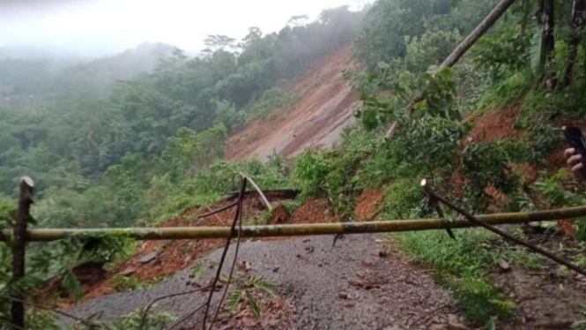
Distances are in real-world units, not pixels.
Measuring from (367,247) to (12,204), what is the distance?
129 inches

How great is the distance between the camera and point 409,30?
18.3 m

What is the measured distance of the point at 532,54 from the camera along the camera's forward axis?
4785 millimetres

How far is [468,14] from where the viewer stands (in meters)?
15.7

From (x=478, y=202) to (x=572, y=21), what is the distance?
9.82 ft

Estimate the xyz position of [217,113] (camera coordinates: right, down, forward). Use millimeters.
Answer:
(-4394, -2989, 26609)

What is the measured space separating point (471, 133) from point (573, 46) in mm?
1695

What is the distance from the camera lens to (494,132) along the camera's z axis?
6047 millimetres

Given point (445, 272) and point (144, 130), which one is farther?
point (144, 130)

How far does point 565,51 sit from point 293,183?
431 centimetres

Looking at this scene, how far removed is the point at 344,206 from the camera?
15.8ft

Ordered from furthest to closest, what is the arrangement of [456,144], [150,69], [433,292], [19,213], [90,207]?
[150,69] → [90,207] → [456,144] → [433,292] → [19,213]

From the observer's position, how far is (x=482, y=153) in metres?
3.30

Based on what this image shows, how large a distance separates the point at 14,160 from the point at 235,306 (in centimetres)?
1675

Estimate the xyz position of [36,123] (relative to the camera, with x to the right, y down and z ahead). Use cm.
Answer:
(-1259, -205, 2253)

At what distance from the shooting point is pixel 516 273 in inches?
121

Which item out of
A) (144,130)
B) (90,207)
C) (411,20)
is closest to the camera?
(90,207)

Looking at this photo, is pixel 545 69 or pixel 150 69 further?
pixel 150 69

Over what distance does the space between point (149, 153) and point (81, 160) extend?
3429 mm

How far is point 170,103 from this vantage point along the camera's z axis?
90.4 ft

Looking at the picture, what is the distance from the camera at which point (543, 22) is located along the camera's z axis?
4.88 meters

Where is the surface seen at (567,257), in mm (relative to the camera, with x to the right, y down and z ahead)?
(1928, 648, 3229)
